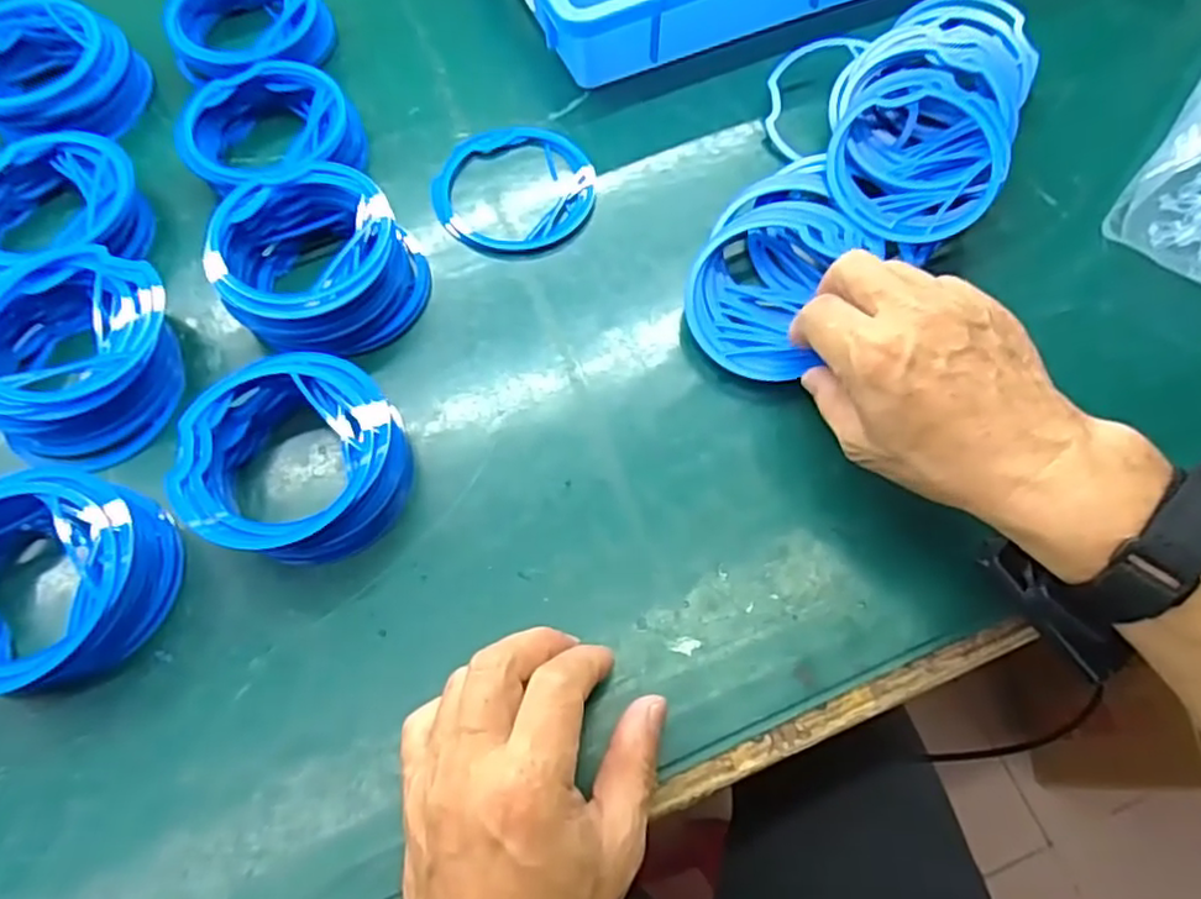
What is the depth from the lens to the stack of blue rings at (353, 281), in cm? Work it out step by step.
Edge pixels: (203, 265), (429, 266)
Real size parallel to the image plane ≈ 12.4 cm
Size in the image = √((429 - 203)² + (266 - 265)²) = 226 px
Focal length ≈ 750 px
Depth = focal length · real size / size in the image = 750 · 12.4 / 226 = 41.2 cm
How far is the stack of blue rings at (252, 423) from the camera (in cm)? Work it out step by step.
Edge pixels: (168, 473), (414, 473)
Real size parallel to the image plane ≈ 12.1 cm
Size in the image = 414 - 168 = 246 px
Depth = focal length · real size / size in the image = 750 · 12.1 / 246 = 36.9 cm
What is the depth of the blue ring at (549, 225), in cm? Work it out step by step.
Edge pixels: (431, 191), (595, 191)
Real size parallel to the image plane ≈ 10.1 cm
Size in the image = 595 - 431 = 164 px
Depth = focal length · real size / size in the image = 750 · 10.1 / 164 = 46.2 cm
